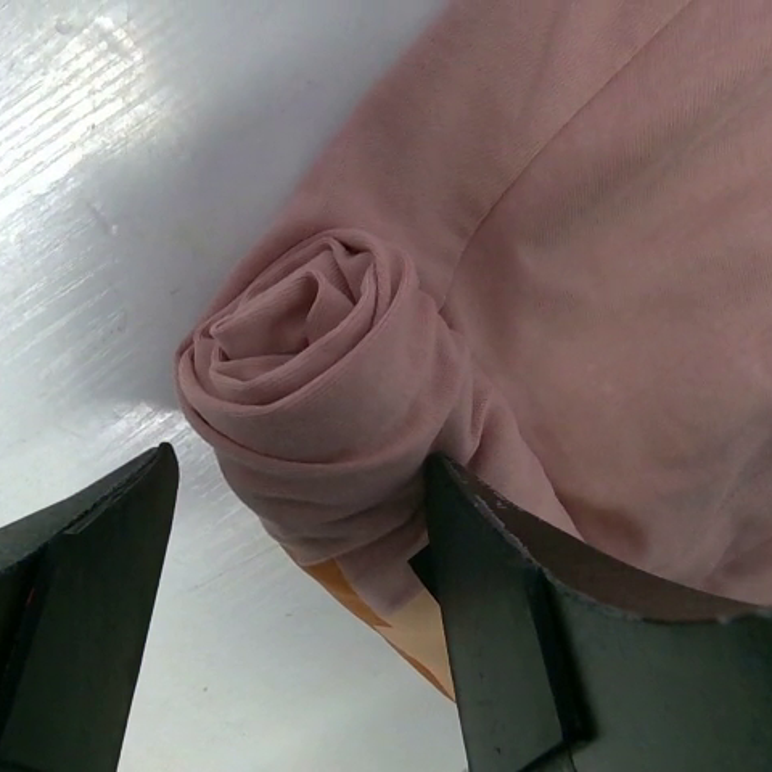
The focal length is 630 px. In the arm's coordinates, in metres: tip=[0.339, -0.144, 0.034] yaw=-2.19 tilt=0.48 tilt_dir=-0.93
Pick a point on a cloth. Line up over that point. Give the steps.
Cloth: pixel (554, 269)
Spot straight below the gripper: (299, 464)
Error right in the image ≈ 0.068 m
Error up in the image ≈ 0.040 m
Image right, in the arm's axes = (cos(yaw), sin(yaw)) = (cos(-2.19), sin(-2.19)) = (-0.580, -0.814)
Image up, in the arm's axes = (-sin(yaw), cos(yaw)) = (0.814, -0.580)
Move = error right · image right + error up · image up = 0.068 · (-0.580, -0.814) + 0.040 · (0.814, -0.580) = (-0.007, -0.079) m
Target = tip + move = (0.339, -0.144) + (-0.007, -0.079) = (0.332, -0.223) m
Distance to move = √((-0.007)² + (-0.079)²) = 0.079 m
Lined up already (within 0.02 m)? 0.079 ≥ 0.02, so no
